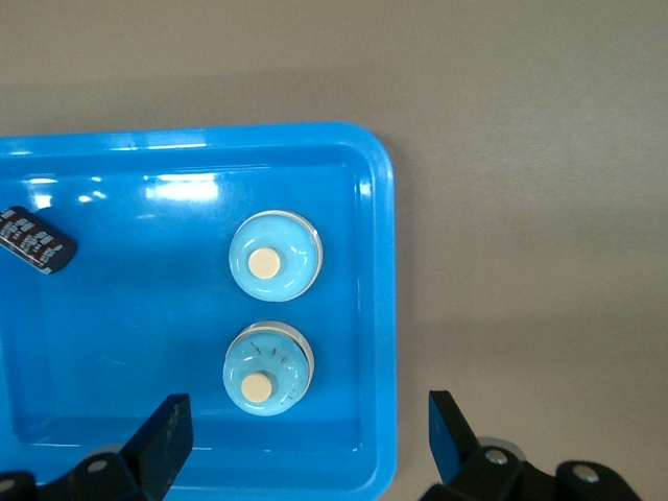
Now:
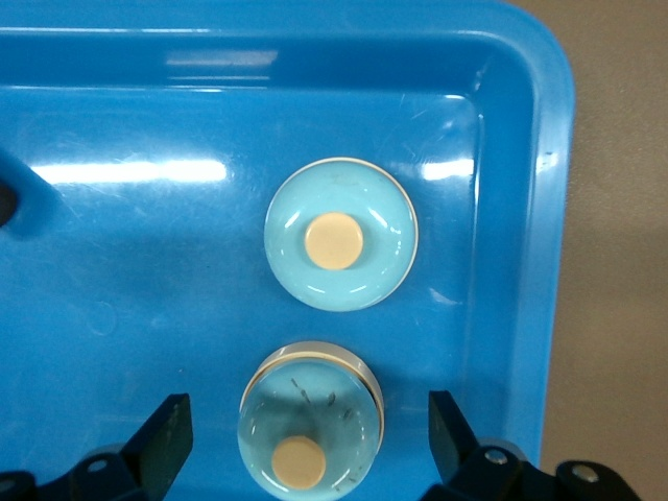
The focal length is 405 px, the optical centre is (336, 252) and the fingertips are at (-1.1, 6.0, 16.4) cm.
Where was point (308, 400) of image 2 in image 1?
[260, 353]
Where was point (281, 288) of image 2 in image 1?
[242, 290]
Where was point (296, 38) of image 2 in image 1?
[242, 149]
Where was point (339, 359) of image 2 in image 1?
[280, 329]
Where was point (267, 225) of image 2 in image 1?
[230, 254]
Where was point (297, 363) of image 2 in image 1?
[254, 333]
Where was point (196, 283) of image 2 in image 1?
[193, 290]
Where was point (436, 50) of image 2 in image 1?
[317, 149]
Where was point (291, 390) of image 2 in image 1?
[251, 348]
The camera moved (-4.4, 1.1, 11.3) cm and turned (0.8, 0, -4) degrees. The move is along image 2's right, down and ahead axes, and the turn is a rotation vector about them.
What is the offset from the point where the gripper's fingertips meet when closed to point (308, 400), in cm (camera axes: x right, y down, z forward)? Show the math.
In image 1: (260, 353)
Lens distortion: small
Without the rotation = (260, 353) rotated by (-0.8, 0, 4) degrees = (253, 353)
Parallax in x = 253 - 308 = -55 px
Pixels from centre = 253 - 336 = -83 px
Depth = (focal length * move right - pixels from centre * move ahead) / parallax = (405 * (-4.4) - (-83) * 11.3) / (-55) = (-1782 - (-937.9)) / (-55) = -844.1 / (-55) = 15.3 cm
Right of the camera = (x - centre x) * depth / focal length = (308 - 336) * 15.3 / 405 = -1.1 cm
Down from the camera = (y - centre y) * depth / focal length = (400 - 252) * 15.3 / 405 = 5.6 cm
Offset = (right, down, depth) - fingertips = (-1.1, 5.6, 15.3) - (-1.1, 6.0, 16.4) = (0.0, -0.4, -1.1) cm
Between the fingers? yes
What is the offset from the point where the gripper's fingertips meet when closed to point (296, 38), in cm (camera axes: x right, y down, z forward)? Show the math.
In image 1: (242, 149)
Lens distortion: small
Without the rotation = (242, 149) rotated by (-0.8, 0, 4) degrees = (250, 149)
Parallax in y = 149 - 38 = 111 px
Pixels from centre = 149 - 252 = -103 px
Depth = (focal length * move down - pixels from centre * move ahead) / parallax = (405 * 1.1 - (-103) * 11.3) / 111 = (445.5 - (-1163.9)) / 111 = 1609.4 / 111 = 14.5 cm
Right of the camera = (x - centre x) * depth / focal length = (296 - 336) * 14.5 / 405 = -1.4 cm
Down from the camera = (y - centre y) * depth / focal length = (38 - 252) * 14.5 / 405 = -7.7 cm
Offset = (right, down, depth) - fingertips = (-1.4, -7.7, 14.5) - (-1.1, 6.0, 16.4) = (-0.3, -13.7, -1.9) cm
Between the fingers? no
